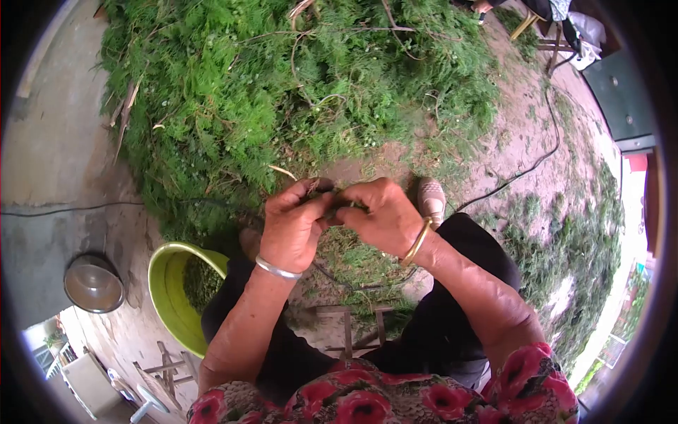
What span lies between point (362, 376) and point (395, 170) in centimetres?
58.5

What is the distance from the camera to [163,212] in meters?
0.697

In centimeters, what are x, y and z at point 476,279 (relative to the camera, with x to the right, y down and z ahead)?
(16.1, 8.3, 18.8)

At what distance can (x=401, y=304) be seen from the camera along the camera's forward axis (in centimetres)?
64.4

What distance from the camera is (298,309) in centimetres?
70.6

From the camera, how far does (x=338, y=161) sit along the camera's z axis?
2.241 feet

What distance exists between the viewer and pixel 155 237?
29.07 inches

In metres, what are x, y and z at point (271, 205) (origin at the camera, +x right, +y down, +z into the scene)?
(-0.070, 0.002, 0.254)

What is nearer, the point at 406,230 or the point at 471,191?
the point at 406,230

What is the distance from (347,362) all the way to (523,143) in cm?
99.0

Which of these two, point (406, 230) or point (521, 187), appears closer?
point (406, 230)

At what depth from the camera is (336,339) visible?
27.52 inches

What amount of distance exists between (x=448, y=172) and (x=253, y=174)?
617 millimetres

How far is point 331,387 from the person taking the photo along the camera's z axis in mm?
196

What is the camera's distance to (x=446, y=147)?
646mm

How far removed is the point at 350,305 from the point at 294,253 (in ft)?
1.798

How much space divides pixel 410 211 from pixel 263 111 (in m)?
0.526

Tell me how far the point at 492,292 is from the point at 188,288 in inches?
38.13

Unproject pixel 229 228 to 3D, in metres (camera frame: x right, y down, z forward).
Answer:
(-0.361, 0.091, 0.723)

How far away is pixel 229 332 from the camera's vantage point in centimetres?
21.1
